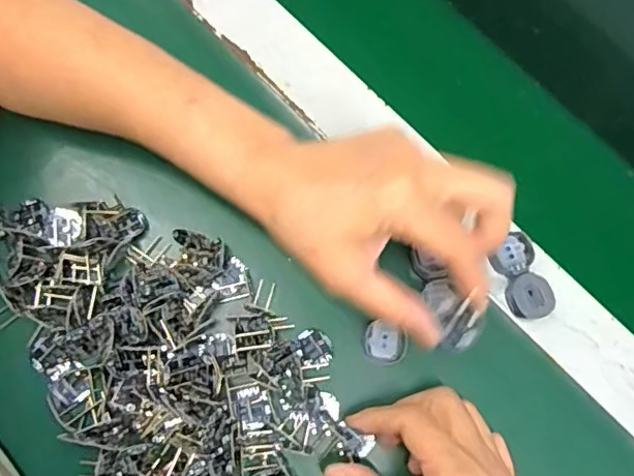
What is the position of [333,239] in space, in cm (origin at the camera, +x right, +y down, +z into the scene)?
(0.8, 0.1, 28.9)

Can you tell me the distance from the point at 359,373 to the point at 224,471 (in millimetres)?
99

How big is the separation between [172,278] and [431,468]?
177 mm

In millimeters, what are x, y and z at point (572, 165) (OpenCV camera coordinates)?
(184, -52, 419)

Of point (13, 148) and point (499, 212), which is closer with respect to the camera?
point (499, 212)

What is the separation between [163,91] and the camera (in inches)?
12.34

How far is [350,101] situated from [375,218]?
5.59 inches

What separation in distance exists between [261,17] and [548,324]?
0.280 meters

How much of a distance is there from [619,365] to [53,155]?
386 mm

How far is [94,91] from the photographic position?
0.313 meters

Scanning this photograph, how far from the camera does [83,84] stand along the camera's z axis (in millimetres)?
312

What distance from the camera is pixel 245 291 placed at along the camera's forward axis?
0.364m

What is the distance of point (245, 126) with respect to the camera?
0.318 meters

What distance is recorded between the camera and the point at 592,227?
42.1 centimetres

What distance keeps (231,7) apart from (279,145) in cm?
14.5

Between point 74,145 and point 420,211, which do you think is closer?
point 420,211

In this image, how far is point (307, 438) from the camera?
13.56 inches

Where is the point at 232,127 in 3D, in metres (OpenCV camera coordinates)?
(-0.047, -0.060, 0.317)

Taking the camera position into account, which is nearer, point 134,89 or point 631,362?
point 134,89

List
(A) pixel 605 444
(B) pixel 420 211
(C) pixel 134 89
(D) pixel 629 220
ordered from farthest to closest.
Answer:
(D) pixel 629 220 → (A) pixel 605 444 → (C) pixel 134 89 → (B) pixel 420 211

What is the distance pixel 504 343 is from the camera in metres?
0.369

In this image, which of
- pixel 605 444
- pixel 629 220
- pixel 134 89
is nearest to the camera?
pixel 134 89

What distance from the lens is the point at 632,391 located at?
36.4 cm
